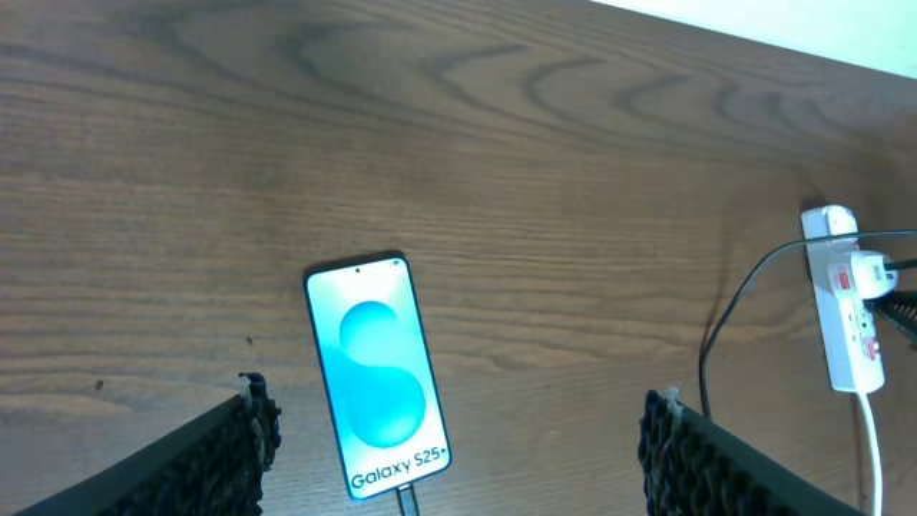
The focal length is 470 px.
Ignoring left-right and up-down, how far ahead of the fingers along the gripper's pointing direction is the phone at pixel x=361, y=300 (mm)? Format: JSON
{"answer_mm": 208}
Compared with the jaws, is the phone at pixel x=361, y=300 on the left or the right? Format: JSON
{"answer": "left"}
